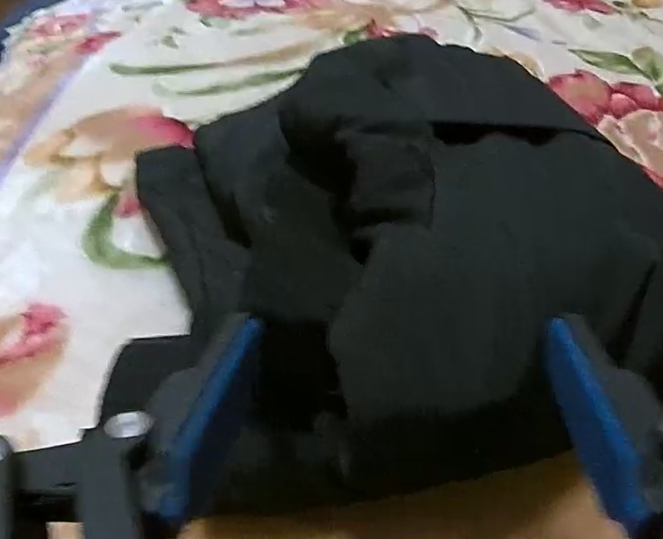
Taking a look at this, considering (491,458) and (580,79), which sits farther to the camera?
(580,79)

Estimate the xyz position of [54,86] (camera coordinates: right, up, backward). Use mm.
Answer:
(-297, 177, -459)

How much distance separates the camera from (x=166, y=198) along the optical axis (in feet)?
0.956

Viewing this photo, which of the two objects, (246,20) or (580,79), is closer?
(580,79)

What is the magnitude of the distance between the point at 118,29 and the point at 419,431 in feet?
2.133

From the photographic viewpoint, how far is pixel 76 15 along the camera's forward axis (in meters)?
0.664

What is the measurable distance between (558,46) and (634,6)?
13.05 inches

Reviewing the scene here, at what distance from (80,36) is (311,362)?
2.065 ft

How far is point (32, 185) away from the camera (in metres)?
0.331

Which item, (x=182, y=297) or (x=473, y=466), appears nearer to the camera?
(x=473, y=466)

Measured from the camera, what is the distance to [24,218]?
30.3cm

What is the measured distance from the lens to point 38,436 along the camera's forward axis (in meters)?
0.186

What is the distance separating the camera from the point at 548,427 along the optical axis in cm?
14.6

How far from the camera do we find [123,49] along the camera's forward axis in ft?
1.707

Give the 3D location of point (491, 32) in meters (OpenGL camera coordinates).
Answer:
(0.190, 0.286, -0.556)

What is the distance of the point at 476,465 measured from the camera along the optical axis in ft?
0.484

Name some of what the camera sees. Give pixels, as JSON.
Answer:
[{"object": "black garment", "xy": [467, 237]}]

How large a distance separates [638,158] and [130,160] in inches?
15.23
